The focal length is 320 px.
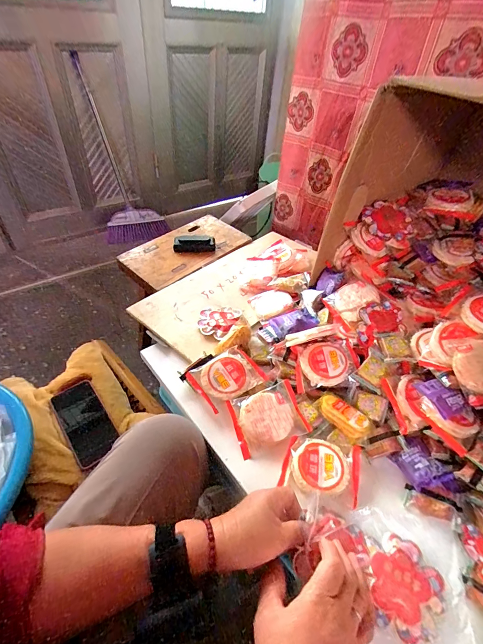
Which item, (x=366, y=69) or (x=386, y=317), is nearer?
(x=386, y=317)

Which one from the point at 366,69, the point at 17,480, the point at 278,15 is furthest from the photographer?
the point at 278,15

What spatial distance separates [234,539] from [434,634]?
23.7cm

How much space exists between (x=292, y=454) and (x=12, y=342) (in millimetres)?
1291

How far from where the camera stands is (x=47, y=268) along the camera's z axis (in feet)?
6.675

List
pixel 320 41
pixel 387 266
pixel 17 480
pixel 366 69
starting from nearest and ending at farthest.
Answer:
pixel 17 480
pixel 387 266
pixel 366 69
pixel 320 41

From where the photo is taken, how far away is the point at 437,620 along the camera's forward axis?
0.349 metres

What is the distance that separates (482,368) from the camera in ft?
1.521

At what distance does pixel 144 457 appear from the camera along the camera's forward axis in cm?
43.5

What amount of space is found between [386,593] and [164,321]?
0.546m

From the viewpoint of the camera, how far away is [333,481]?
17.33 inches

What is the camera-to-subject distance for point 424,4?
0.616 meters

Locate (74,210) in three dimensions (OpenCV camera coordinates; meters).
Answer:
(-0.989, -0.661, 1.905)

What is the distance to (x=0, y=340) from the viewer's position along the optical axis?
1.286m

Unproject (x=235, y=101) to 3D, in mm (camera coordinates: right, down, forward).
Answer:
(-37, -1476, 2161)

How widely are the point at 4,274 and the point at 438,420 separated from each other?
2.021 meters

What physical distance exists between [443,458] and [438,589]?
158 millimetres

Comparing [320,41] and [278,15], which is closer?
[320,41]

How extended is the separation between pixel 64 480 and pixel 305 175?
1.027 meters

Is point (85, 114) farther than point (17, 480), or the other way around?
point (85, 114)

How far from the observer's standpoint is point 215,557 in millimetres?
333

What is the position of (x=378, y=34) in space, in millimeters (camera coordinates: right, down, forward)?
(303, -637, 713)

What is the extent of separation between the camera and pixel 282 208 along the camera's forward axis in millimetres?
1195
